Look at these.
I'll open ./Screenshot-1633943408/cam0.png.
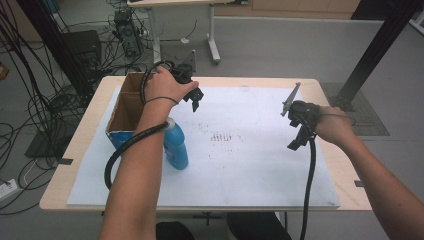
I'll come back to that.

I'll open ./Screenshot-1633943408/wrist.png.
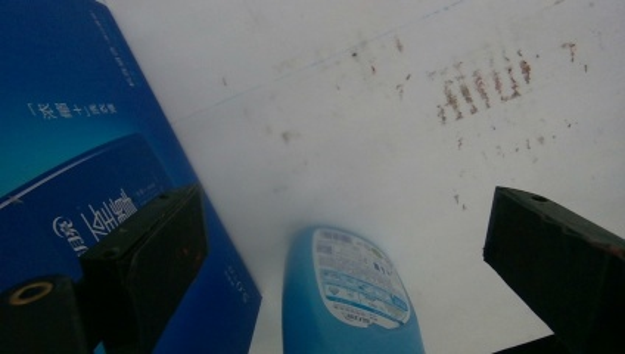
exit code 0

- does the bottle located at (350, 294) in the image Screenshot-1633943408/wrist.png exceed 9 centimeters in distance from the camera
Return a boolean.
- True
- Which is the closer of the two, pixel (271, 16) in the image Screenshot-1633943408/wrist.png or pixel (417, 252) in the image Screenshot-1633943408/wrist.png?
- Pixel (271, 16) in the image Screenshot-1633943408/wrist.png
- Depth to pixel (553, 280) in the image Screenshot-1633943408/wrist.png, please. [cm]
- Approx. 7.3 centimeters
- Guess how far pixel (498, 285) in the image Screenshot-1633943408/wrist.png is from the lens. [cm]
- Approx. 28.3 centimeters
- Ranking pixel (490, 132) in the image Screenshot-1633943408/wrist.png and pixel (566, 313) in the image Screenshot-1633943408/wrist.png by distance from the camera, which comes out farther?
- Pixel (490, 132) in the image Screenshot-1633943408/wrist.png
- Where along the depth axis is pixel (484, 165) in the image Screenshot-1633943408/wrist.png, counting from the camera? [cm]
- Approx. 25.2 centimeters
